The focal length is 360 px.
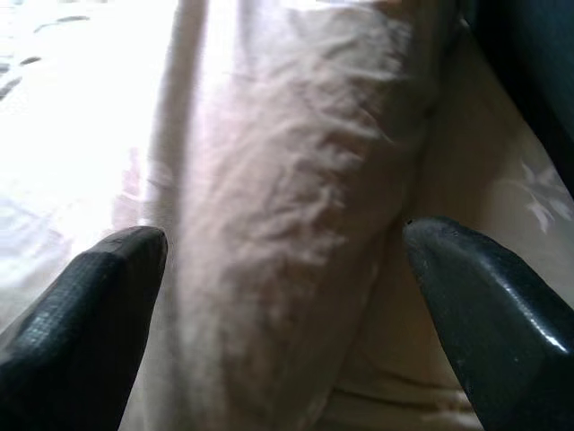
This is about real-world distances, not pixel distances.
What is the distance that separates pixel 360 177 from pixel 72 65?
281 mm

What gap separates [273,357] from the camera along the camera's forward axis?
191mm

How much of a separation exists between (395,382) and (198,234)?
0.19m

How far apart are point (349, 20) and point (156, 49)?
164 millimetres

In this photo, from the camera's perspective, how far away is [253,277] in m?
0.20

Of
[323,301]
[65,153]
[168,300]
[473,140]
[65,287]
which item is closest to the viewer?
[65,287]

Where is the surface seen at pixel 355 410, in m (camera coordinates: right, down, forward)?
(0.051, 0.146, 0.267)

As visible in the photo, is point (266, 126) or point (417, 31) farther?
point (417, 31)

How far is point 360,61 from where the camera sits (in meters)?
0.26

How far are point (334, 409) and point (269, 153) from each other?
0.630ft

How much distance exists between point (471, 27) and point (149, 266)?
49.5cm

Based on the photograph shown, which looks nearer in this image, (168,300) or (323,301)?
(168,300)

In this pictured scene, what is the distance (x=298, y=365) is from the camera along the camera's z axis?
8.03 inches

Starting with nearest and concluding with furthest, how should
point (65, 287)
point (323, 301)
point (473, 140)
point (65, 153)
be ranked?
point (65, 287) < point (323, 301) < point (65, 153) < point (473, 140)

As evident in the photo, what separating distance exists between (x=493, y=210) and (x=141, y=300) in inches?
13.42

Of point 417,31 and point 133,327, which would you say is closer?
point 133,327

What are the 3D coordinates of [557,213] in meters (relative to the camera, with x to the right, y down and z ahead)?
(0.251, -0.001, 0.329)

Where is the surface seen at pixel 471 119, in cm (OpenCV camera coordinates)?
(19.6, -10.0, 37.7)

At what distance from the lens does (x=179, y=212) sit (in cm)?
21.2

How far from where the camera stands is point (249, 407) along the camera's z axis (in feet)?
0.60

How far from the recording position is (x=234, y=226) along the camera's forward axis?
0.20 m

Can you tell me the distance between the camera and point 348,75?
0.838 ft

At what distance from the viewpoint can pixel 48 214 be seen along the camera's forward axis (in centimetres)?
23.4
